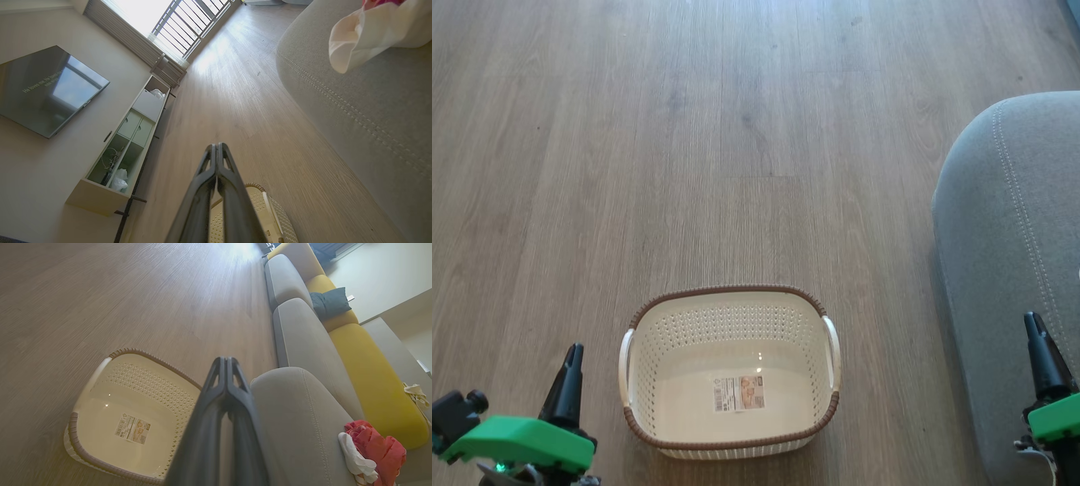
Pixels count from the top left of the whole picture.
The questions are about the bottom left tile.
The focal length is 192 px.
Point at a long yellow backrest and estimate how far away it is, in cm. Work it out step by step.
Position in the image: (373, 376)
Endpoints: (339, 327), (415, 448)
Apparent size = sqrt((415 - 339)^2 + (448 - 327)^2) = 143 px
Physical size: about 108.5 cm
Distance = focal length * physical size / apparent size = 192 * 108.5 / 143 = 145.7 cm
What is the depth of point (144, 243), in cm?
87.8
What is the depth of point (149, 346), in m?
0.63
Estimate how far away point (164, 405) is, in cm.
55.3
